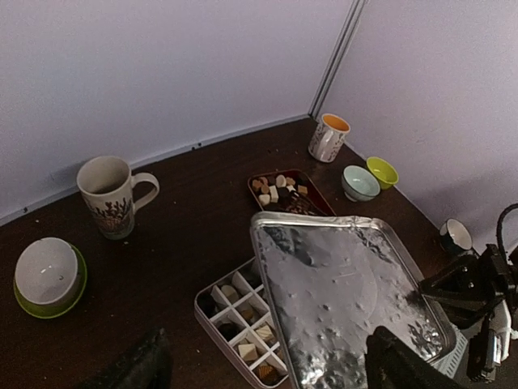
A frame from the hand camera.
[request] Which direction, as seen by the camera, would carry the lid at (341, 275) toward the mug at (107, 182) rather than away from it: right or left?
[reply] left
[request] A sideways reach starts at the lid and ends at the mug. Which image direction is that, right or left?
[reply] left
[request] Measuring distance in pixels from the image's bottom edge, which of the mug or the lid is farther?
[reply] the mug
[request] Which of the mug or the lid could the wrist camera touch with a shorter straight move?
[reply] the lid
[request] A scan reads the image's pixels row by row starting from the bottom. Which does it reach first, the mug or the lid?
[reply] the lid
